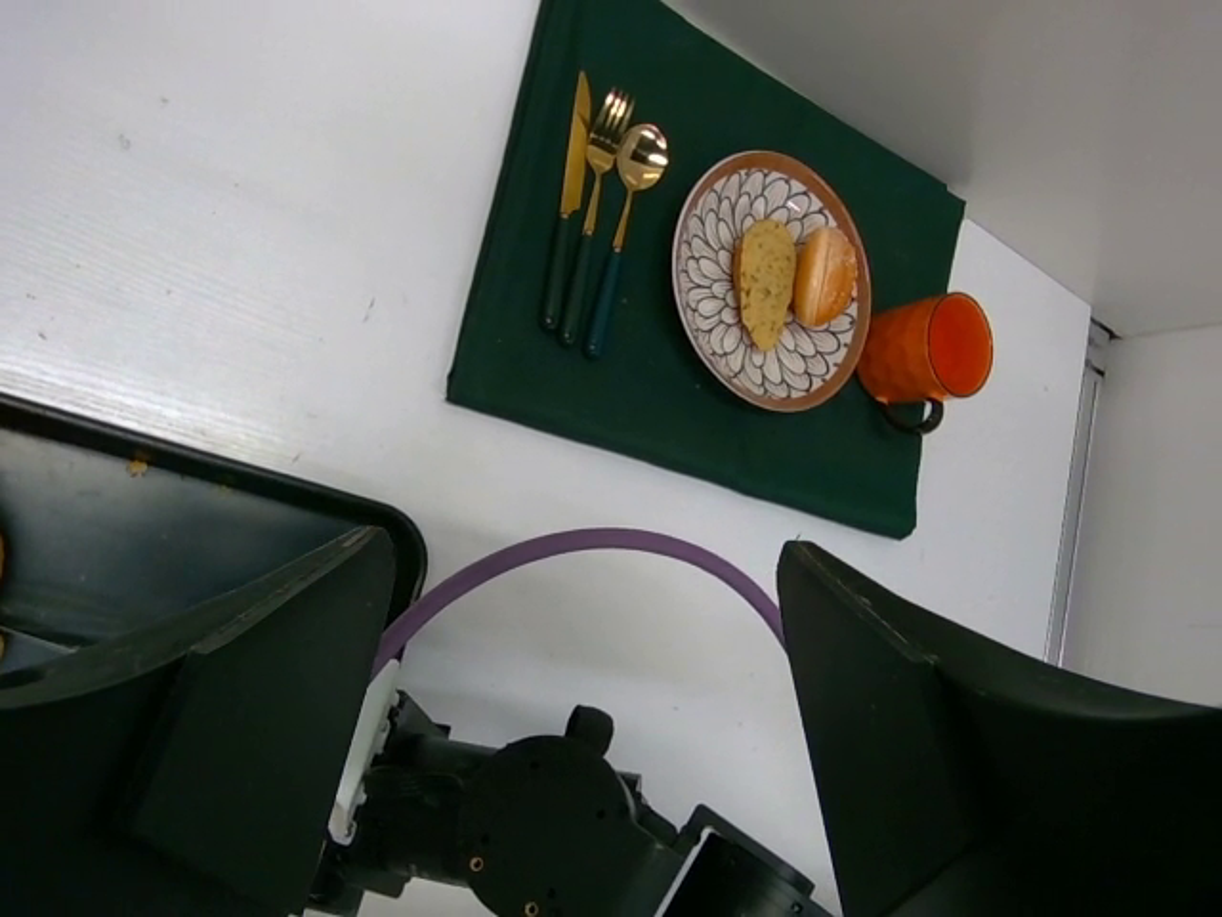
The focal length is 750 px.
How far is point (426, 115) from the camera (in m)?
0.492
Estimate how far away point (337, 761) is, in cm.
12.1
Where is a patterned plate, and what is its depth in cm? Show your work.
Pixel: (745, 190)
Opposite edges: (771, 153), (771, 409)
Apparent size = 409 − 153 = 256 px
Actual size ≈ 20.6 cm
Distance from the camera = focal length × actual size ÷ apparent size = 750 × 20.6 ÷ 256 = 60.4 cm
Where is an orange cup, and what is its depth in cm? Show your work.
Pixel: (927, 352)
Opposite edges: (873, 395), (983, 313)
Apparent size = √((983 − 873)² + (395 − 313)²) = 137 px
Actual size ≈ 11.2 cm
Distance from the camera = focal length × actual size ÷ apparent size = 750 × 11.2 ÷ 137 = 61.3 cm
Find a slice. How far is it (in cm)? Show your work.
Pixel: (766, 266)
Opposite edges: (764, 220), (764, 348)
Apparent size = 348 − 220 = 128 px
Actual size ≈ 9.9 cm
Distance from the camera = focal length × actual size ÷ apparent size = 750 × 9.9 ÷ 128 = 58.0 cm
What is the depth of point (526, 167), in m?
0.519
